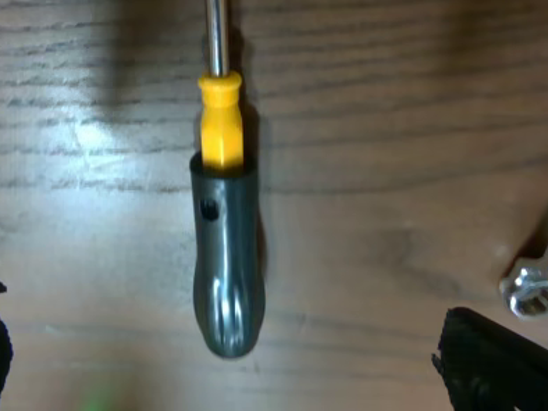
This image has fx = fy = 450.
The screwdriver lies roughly 4 centimetres from the fingertips.
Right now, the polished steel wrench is 12 centimetres from the gripper tips.
